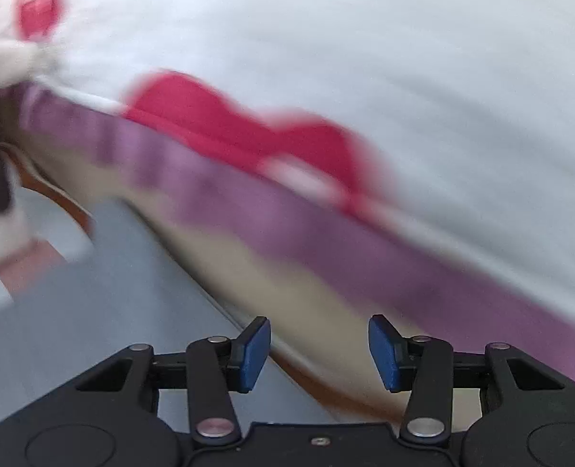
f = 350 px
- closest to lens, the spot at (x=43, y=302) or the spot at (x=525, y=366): The spot at (x=525, y=366)
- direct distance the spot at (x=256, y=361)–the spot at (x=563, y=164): 118 millimetres
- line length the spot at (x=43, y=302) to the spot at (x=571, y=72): 376 millimetres
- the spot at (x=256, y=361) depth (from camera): 102 millimetres
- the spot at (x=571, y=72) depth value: 73 millimetres
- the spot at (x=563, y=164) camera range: 86 millimetres
